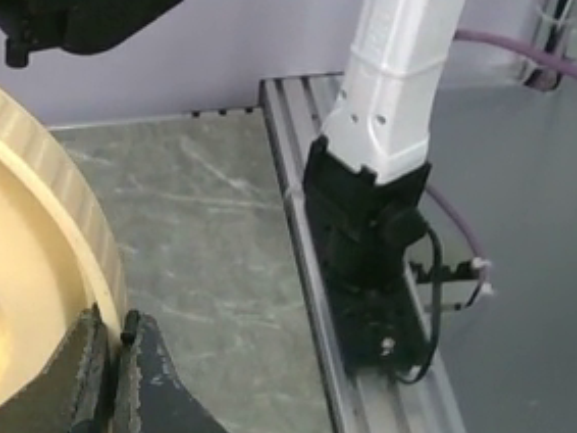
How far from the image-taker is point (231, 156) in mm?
820

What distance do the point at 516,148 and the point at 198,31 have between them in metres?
0.345

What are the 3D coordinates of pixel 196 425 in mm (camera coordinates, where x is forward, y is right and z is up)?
(91, -11, -24)

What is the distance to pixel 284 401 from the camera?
0.621 metres

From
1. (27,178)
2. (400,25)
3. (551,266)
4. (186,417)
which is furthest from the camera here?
(551,266)

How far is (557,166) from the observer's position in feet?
2.731

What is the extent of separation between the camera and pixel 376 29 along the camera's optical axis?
0.521 meters

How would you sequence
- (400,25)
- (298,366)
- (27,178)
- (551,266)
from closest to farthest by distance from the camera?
(27,178), (400,25), (298,366), (551,266)

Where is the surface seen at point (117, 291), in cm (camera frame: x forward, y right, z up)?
(13.8, -3.0, -1.3)

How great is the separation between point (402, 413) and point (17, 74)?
1.743ft

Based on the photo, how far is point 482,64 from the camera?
0.922 m

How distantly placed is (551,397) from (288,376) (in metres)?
0.198

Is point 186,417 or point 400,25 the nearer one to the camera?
point 186,417

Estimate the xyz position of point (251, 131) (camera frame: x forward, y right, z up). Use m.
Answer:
(0.849, -0.041, 0.089)

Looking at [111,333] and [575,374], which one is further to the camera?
[575,374]

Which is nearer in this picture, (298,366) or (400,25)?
(400,25)

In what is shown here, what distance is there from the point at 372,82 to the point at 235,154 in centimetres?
30.5

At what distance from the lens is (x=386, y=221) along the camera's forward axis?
599 millimetres

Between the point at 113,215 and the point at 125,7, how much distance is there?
447 mm

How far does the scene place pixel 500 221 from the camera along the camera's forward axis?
30.45 inches

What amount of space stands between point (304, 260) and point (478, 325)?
15.3cm

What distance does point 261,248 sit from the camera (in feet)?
2.401

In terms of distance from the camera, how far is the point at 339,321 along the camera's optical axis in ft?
2.170
